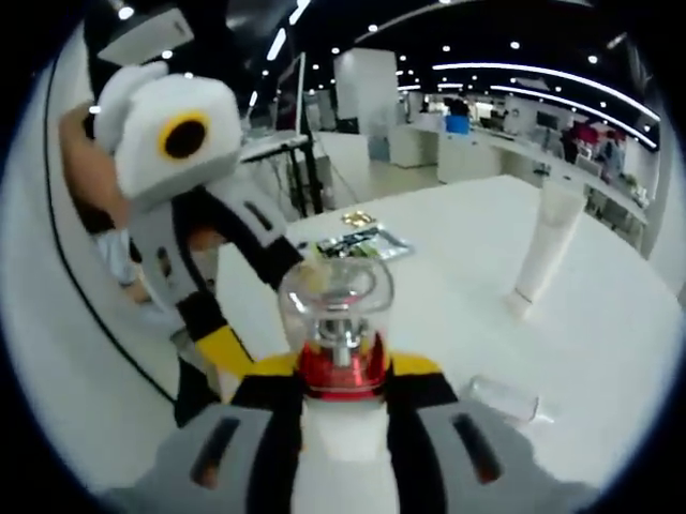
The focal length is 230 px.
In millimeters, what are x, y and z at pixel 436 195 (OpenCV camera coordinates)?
(265, -170, 591)

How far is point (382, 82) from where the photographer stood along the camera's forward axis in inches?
133.41

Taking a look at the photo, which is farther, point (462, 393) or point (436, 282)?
point (436, 282)

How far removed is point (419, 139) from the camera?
10.567 feet

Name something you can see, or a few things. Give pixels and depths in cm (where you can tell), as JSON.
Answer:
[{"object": "white tube", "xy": [545, 248]}, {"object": "pump bottle", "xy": [339, 343], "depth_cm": 7.5}]

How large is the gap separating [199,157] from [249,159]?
1.556 ft

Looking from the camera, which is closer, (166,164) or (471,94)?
(166,164)

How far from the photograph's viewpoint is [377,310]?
0.243 feet

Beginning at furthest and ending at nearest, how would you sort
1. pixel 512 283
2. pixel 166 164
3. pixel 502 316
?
pixel 512 283, pixel 502 316, pixel 166 164

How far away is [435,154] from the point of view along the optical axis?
340.4cm

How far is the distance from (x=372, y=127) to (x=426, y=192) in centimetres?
398.5

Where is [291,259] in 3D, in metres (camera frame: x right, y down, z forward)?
(-0.032, 0.003, 0.132)

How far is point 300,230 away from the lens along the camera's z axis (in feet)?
1.584

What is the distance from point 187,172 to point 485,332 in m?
0.325

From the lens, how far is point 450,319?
25.5 centimetres

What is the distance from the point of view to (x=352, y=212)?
533 mm

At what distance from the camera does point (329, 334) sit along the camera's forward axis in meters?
0.074

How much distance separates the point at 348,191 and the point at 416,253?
1.815m
